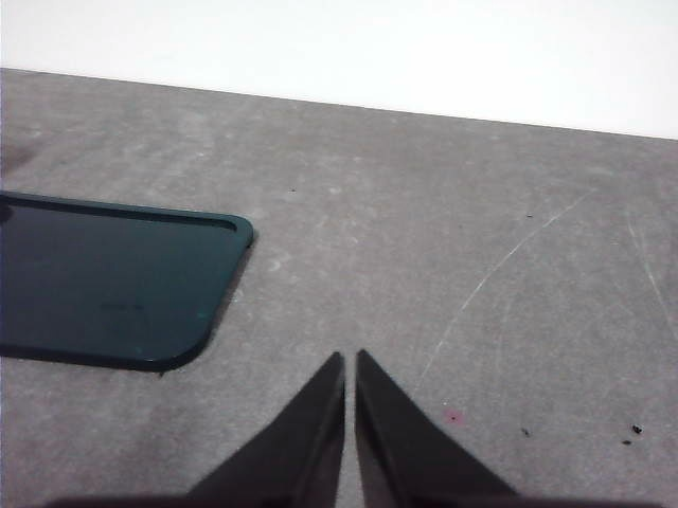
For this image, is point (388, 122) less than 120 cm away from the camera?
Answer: yes
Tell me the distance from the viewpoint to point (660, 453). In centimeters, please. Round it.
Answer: approx. 24 cm
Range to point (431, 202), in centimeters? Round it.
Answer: approx. 46 cm
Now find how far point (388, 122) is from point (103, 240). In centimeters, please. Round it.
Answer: approx. 41 cm
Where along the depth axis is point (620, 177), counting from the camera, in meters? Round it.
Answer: approx. 0.55 m
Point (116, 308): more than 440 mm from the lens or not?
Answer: no
